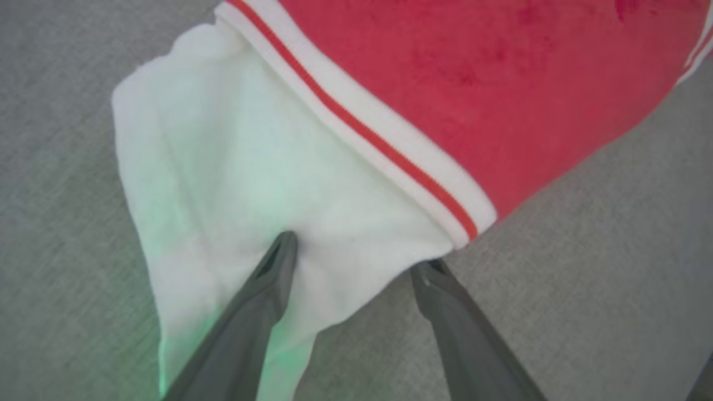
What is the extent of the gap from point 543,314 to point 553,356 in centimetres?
1.8

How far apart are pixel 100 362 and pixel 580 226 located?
0.626 feet

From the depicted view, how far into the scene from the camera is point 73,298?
96 millimetres

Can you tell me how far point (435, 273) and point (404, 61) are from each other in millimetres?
77

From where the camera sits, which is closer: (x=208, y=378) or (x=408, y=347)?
(x=208, y=378)

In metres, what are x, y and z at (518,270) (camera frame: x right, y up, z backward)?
(0.064, -0.030, -0.105)

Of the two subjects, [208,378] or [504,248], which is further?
[504,248]

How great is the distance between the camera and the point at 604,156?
0.11 meters

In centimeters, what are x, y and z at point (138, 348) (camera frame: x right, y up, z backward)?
(-7.7, -5.5, -9.3)

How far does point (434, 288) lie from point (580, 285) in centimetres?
7.8

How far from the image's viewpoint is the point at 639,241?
11.1cm

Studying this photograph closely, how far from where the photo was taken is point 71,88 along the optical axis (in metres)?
0.11

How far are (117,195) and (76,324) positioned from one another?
0.05m

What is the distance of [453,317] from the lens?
2.62 inches

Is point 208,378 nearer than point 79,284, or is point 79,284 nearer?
point 208,378

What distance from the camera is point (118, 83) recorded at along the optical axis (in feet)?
0.35

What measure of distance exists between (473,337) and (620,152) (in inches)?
4.41

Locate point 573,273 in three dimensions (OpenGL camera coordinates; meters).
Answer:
(0.088, -0.032, -0.108)

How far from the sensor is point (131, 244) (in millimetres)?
98

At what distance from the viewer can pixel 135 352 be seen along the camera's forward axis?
9.3 centimetres

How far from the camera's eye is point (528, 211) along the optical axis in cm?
10.8
